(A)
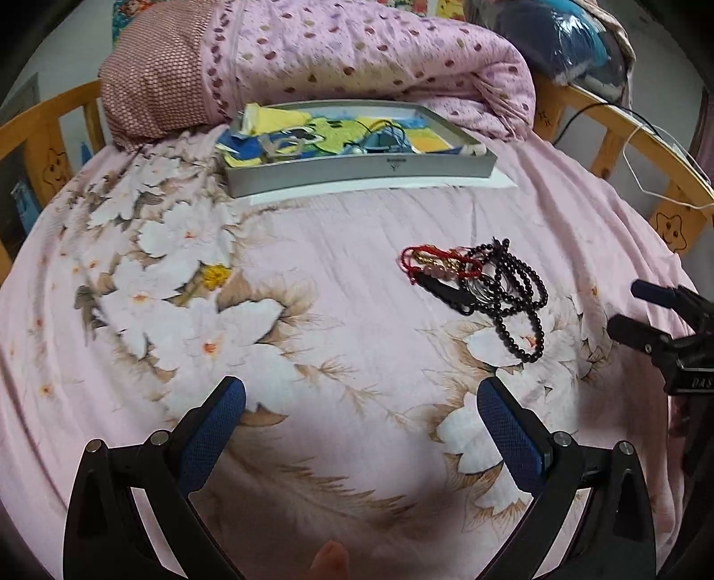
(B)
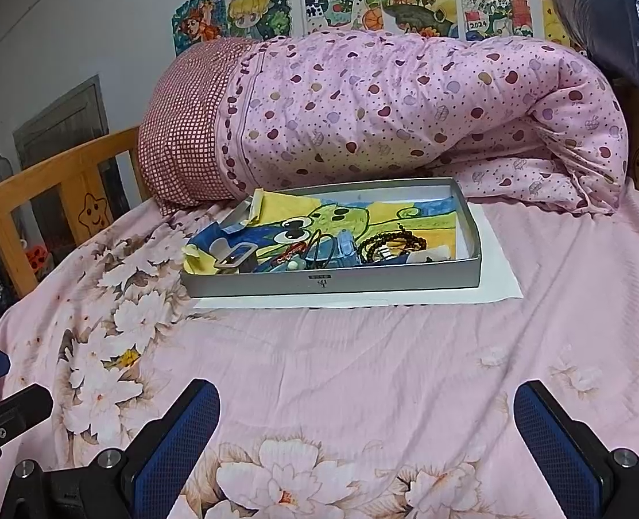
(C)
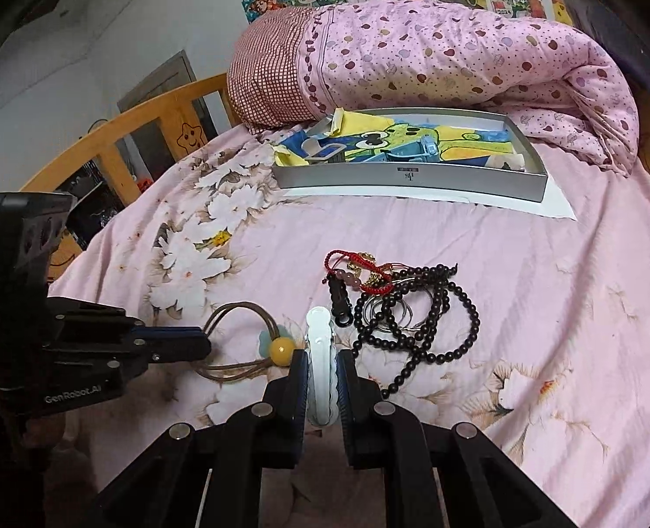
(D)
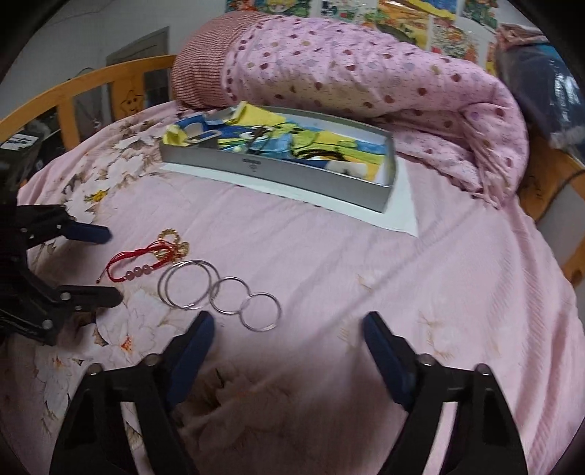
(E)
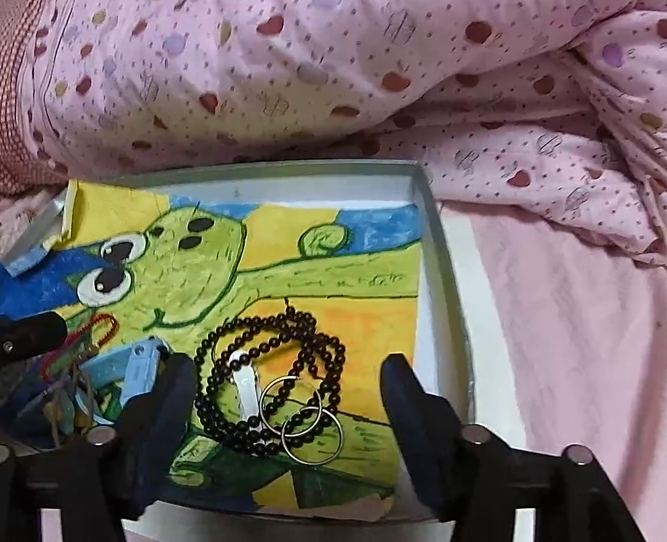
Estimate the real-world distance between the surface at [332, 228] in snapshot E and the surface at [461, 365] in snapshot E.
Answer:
15.5 cm
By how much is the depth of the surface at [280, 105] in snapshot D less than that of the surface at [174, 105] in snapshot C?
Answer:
8.0 cm
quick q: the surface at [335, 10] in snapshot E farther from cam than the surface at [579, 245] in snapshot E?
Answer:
No
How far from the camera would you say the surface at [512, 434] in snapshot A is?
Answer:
7.2 cm
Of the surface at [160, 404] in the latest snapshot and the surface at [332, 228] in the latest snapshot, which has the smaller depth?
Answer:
The surface at [160, 404] in the latest snapshot
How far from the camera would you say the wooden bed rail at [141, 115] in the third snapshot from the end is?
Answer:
43.4 cm
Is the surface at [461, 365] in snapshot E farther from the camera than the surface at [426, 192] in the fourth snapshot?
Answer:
No
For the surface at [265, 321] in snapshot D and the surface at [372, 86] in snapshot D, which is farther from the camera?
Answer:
The surface at [372, 86] in snapshot D
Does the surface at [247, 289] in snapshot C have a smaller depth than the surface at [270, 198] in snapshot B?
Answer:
Yes
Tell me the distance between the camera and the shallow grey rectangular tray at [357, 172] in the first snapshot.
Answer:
27.4 cm
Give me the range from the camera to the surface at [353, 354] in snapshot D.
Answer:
12.3 cm
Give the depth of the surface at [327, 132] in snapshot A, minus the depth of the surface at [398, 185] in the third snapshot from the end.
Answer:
7.3 cm
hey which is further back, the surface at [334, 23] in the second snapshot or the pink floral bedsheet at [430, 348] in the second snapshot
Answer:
The surface at [334, 23] in the second snapshot
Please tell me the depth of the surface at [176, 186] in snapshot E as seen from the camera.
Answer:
31.2 cm
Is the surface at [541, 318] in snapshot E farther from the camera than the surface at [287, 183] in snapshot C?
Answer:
No
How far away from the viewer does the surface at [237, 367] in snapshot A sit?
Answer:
13.7 cm
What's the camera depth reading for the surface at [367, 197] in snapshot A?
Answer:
26.0 cm
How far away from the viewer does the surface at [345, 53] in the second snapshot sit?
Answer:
56.2 cm
